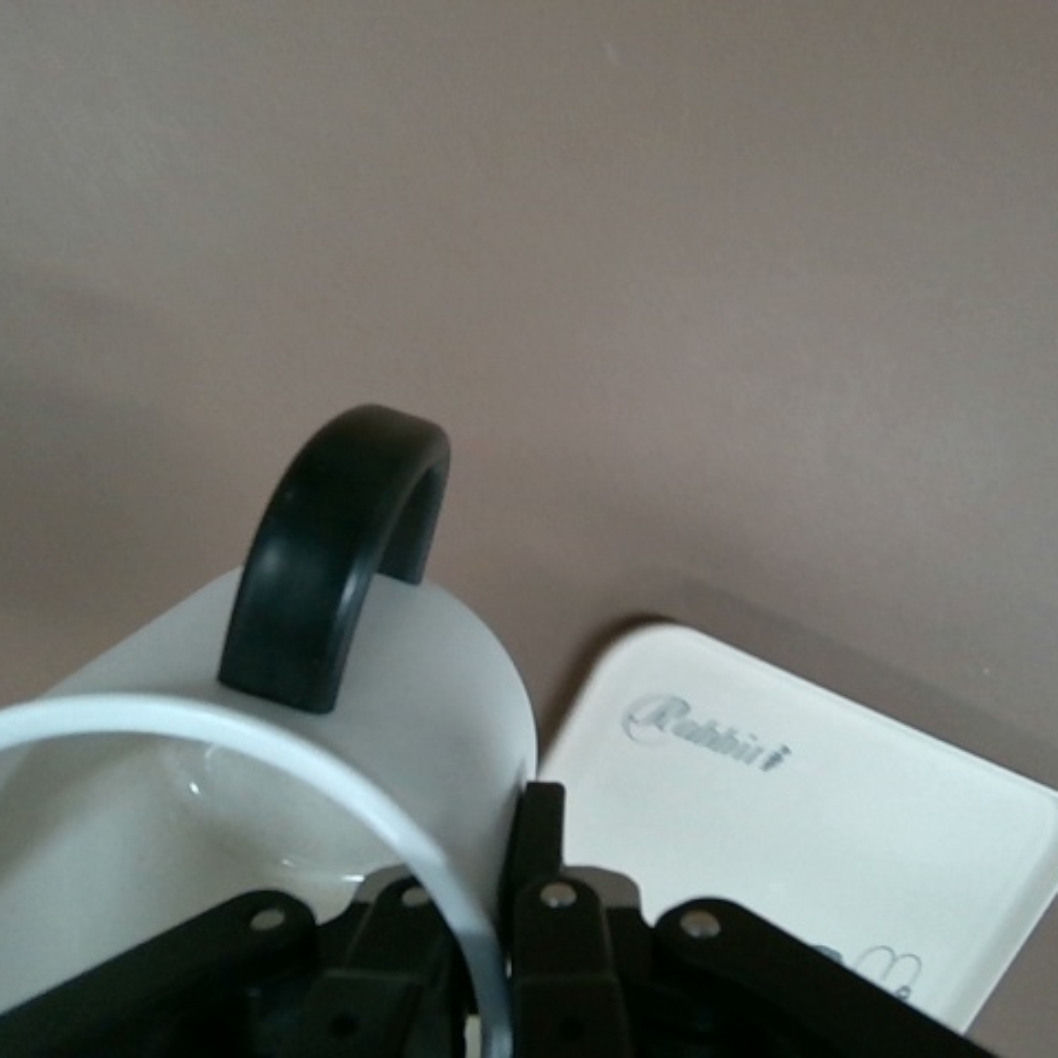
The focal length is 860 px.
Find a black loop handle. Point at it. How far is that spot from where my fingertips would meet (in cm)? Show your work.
Where the fingertips would meet: at (511, 861), depth ≈ 16.4 cm
Black loop handle: at (353, 508), depth ≈ 11.5 cm
Ahead = object depth - fingertip depth = 11.5 - 16.4 = -4.9 cm
Right of the fingertips ≈ -1.8 cm
Down from the fingertips ≈ -6.6 cm
Straight-line distance = √(ahead² + right² + down²) = √((-4.9)² + (-1.8)² + (-6.6)²) = 8.4 cm
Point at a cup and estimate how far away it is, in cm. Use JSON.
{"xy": [104, 810], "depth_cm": 16.9}
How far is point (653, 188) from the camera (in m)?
0.341
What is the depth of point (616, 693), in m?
0.388
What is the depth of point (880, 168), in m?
0.357
